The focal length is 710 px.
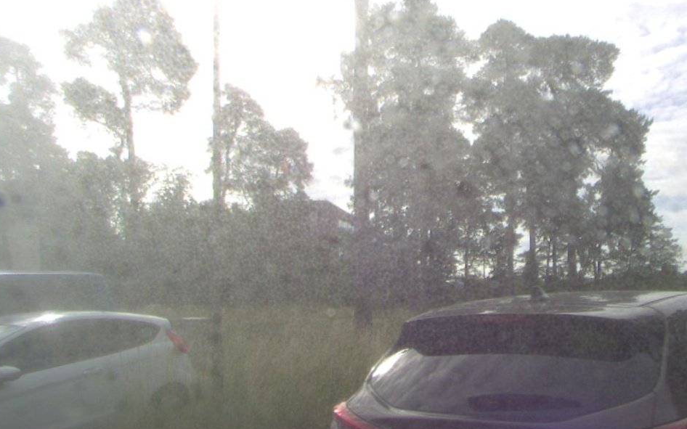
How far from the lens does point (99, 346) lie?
778 centimetres

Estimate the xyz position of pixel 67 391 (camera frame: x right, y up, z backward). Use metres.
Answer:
(-2.71, -1.70, -7.31)

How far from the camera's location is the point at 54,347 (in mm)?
8493

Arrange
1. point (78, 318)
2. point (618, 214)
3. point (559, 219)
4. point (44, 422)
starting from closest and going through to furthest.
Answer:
point (44, 422) → point (78, 318) → point (618, 214) → point (559, 219)

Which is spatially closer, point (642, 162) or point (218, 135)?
point (218, 135)

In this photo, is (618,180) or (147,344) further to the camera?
(618,180)

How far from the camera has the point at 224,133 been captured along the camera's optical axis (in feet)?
23.7

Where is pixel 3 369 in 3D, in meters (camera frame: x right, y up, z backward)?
(-3.06, -1.38, -6.80)

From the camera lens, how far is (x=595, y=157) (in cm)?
4755

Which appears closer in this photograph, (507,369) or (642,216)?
(507,369)

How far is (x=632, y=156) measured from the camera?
46.3 metres

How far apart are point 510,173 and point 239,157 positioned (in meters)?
29.0

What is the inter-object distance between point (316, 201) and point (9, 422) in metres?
58.8

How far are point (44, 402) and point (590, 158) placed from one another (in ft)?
161

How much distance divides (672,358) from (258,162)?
7312cm

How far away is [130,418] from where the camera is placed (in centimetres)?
645

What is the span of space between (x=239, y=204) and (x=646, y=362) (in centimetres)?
7079

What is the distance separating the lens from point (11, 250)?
70.5 meters

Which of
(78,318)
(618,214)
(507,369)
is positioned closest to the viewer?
(507,369)

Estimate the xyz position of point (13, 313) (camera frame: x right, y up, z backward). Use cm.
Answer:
(-342, -103, -791)

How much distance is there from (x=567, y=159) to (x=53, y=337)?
1730 inches

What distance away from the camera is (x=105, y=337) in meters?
7.85

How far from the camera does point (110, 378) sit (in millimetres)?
7703
